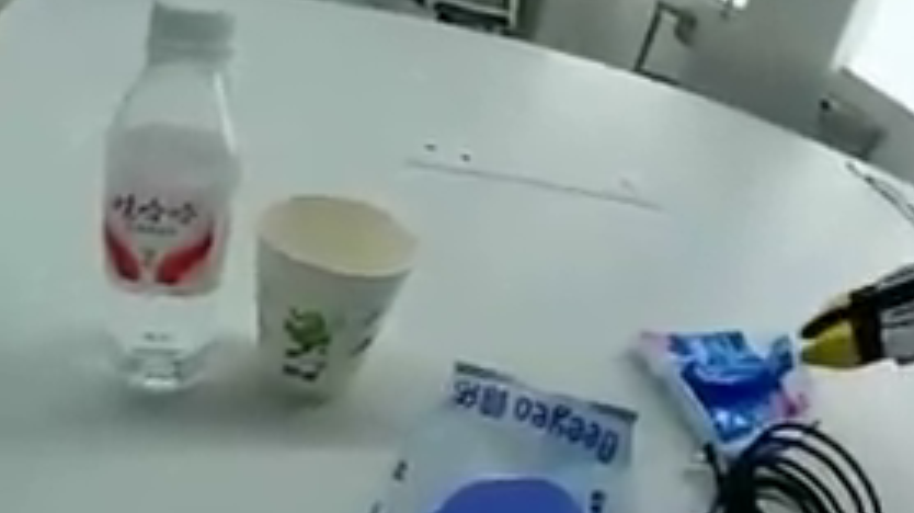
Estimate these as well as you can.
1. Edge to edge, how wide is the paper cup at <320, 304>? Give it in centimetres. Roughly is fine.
6
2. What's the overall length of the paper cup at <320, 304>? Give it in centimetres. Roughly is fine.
9
